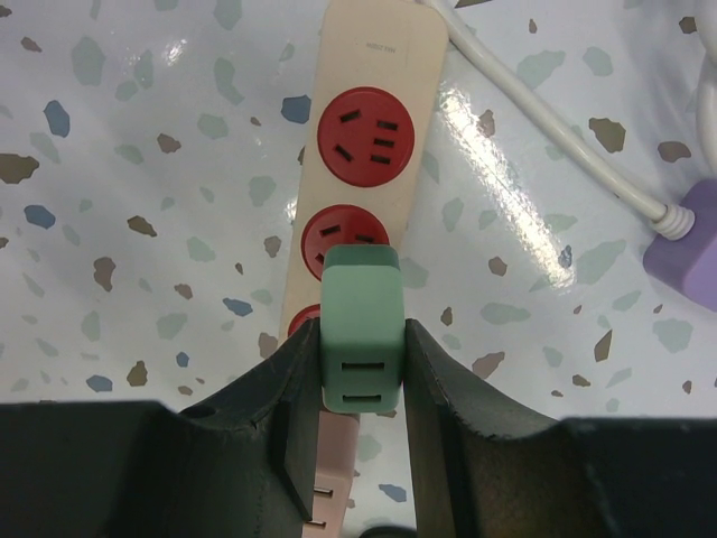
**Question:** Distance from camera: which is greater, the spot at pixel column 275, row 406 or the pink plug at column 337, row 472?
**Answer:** the pink plug at column 337, row 472

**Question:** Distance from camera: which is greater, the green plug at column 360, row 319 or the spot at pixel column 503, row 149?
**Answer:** the spot at pixel column 503, row 149

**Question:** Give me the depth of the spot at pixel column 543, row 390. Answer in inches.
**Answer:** 9.2 in

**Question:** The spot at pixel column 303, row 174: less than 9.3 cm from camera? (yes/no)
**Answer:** no

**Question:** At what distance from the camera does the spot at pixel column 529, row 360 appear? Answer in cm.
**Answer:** 22.8 cm

